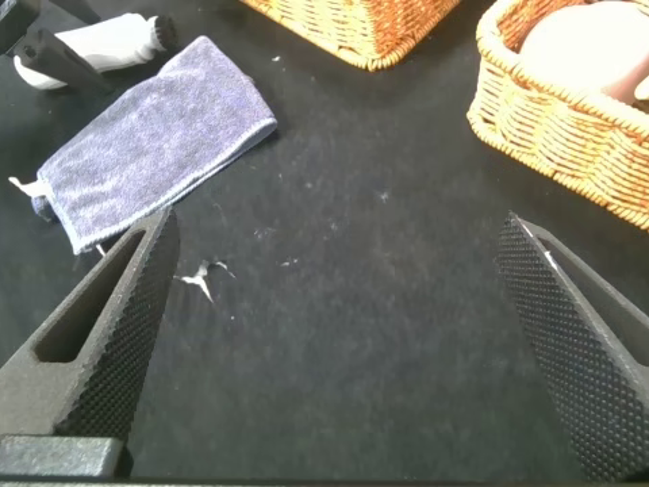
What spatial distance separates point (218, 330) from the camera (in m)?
0.270

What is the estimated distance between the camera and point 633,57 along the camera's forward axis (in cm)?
22.7

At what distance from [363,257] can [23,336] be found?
0.792 feet

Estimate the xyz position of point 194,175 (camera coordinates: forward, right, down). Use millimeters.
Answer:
(318, -96, -50)

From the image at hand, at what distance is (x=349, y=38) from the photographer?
317 millimetres

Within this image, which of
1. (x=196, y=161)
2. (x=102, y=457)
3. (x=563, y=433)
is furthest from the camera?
(x=196, y=161)

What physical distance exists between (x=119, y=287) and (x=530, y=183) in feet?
0.794

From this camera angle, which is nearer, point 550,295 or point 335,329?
point 550,295

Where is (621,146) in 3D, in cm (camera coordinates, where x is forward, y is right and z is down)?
(20.9, 13.8, -4.5)

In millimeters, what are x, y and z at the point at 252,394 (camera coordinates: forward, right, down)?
(249, -42, 86)

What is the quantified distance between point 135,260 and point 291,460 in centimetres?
17.1

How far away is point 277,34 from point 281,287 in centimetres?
22.3

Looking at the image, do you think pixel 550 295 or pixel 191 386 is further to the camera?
pixel 191 386

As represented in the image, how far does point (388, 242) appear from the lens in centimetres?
26.9

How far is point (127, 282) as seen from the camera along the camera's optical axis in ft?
0.316

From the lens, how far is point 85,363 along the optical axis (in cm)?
7.7

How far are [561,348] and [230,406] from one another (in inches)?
7.91

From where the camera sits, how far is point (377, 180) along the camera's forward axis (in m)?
0.288

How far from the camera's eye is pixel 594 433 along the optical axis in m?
0.082

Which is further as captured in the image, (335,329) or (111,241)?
(111,241)

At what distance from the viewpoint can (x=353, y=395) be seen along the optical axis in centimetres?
23.7

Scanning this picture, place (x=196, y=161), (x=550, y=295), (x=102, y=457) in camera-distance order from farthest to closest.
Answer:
(x=196, y=161) → (x=550, y=295) → (x=102, y=457)

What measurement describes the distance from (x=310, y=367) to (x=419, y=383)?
0.060 metres
